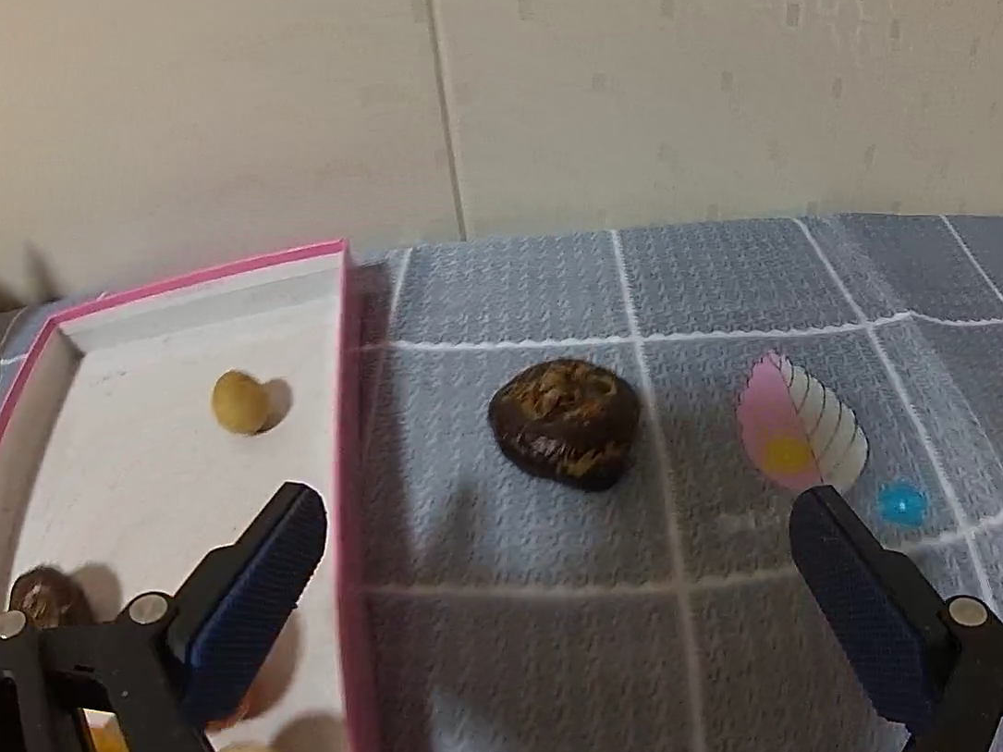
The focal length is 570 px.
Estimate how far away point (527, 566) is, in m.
0.157
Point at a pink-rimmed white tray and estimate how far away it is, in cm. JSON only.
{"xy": [111, 476], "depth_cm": 17.7}
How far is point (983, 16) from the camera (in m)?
0.213
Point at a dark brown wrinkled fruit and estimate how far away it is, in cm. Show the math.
Position in the image: (563, 418)
Endpoints: (491, 399), (633, 439)
Size in pixels = √((633 - 491)² + (439 - 399)²) = 148 px
Actual size ≈ 4.7 cm
Distance = focal length × actual size / size in pixels = 570 × 4.7 / 148 = 18.1 cm
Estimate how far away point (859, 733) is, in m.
0.108
